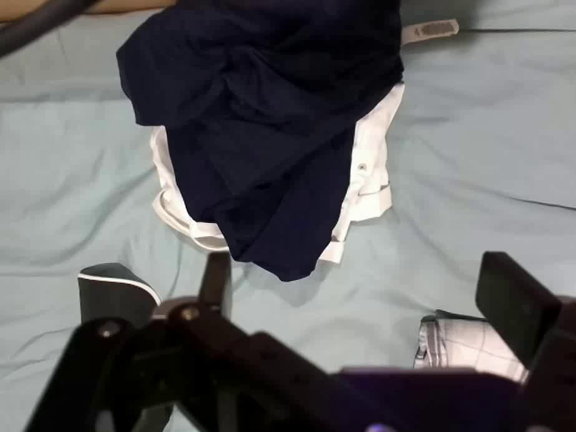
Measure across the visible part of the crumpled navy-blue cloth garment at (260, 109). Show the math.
True size ≈ 31.7 cm
Edge pixels: (116, 54), (387, 158)
Apparent size = sqrt((387 - 116)^2 + (158 - 54)^2) = 290 px
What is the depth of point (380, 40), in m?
0.43
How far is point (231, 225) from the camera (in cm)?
48.2
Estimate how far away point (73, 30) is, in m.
0.53
